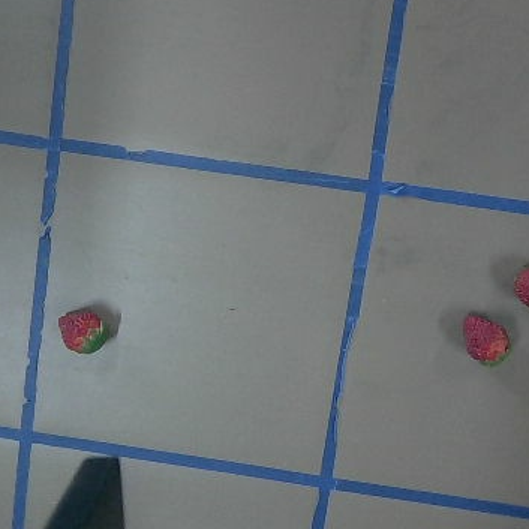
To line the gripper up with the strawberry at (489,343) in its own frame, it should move 13.8 cm to the right and 6.7 cm down.
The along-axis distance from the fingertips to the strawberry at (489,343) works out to 33.6 cm.
